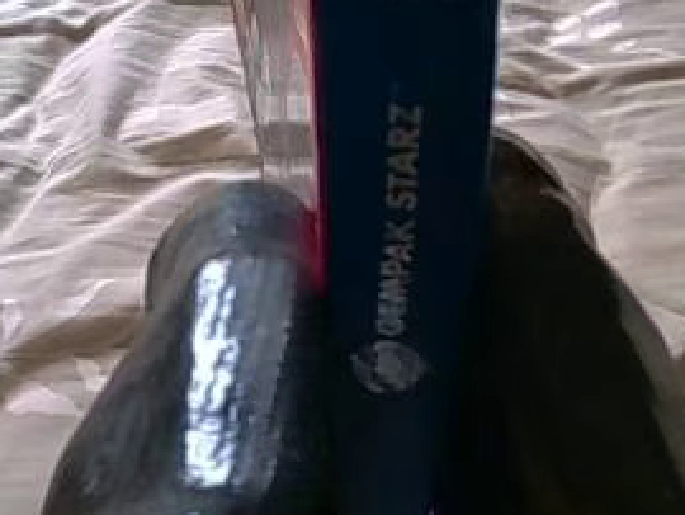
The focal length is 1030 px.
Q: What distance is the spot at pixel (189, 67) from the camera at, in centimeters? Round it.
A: Around 57 cm
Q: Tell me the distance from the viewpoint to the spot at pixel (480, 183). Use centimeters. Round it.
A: Around 6 cm
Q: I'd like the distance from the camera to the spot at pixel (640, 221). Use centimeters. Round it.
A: Around 46 cm
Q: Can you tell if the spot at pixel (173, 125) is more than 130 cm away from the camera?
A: No
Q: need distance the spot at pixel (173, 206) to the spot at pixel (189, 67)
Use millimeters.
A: Around 121 mm
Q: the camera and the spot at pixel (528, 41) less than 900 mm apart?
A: Yes
